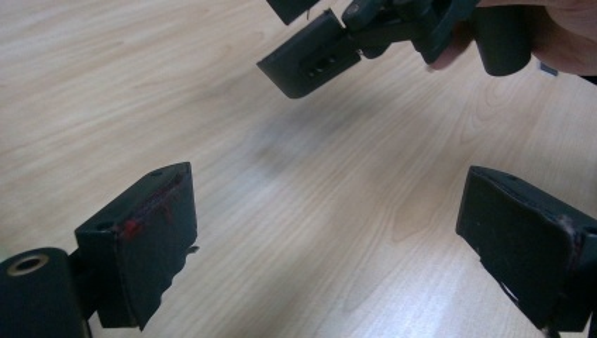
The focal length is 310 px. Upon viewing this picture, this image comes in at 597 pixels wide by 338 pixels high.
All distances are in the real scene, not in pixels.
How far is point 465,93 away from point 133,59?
32.3cm

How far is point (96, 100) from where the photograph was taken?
230 millimetres

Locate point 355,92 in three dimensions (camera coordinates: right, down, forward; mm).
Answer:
(54, -73, 288)

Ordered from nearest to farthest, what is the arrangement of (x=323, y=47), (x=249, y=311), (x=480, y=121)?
(x=323, y=47), (x=249, y=311), (x=480, y=121)

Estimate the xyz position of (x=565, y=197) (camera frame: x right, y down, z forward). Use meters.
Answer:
(0.227, 0.024, 0.258)

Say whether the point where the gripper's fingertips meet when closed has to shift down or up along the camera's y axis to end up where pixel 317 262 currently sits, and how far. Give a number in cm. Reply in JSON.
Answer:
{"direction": "down", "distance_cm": 5.0}

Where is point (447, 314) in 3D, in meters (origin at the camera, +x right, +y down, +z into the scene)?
(0.090, 0.088, 0.184)

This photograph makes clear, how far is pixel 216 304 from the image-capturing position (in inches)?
6.49

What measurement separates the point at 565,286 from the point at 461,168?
0.214 m

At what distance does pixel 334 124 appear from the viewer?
260 millimetres

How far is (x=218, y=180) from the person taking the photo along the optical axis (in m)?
0.209

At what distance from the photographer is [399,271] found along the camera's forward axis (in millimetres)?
195

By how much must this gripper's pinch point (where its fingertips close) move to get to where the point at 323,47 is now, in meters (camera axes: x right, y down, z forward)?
(0.000, -0.057, 0.011)

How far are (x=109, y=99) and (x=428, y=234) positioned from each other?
25.8 centimetres

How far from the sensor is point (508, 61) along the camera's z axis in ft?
0.574

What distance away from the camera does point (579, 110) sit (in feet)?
1.105

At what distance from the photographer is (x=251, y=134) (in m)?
0.238

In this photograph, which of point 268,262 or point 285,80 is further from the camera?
point 268,262

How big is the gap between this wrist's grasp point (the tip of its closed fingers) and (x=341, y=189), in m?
0.112

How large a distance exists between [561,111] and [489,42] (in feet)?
0.784

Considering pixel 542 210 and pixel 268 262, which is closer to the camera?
pixel 542 210

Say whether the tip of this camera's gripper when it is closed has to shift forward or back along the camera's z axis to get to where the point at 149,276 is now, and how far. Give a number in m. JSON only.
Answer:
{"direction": "back", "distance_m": 0.045}

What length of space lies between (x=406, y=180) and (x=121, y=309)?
0.704ft

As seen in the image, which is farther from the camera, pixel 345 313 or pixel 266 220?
pixel 266 220

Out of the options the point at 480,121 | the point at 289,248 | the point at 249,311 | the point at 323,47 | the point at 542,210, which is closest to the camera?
the point at 542,210

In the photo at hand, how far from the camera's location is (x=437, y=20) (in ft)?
0.338

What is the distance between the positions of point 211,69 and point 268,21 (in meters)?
0.103
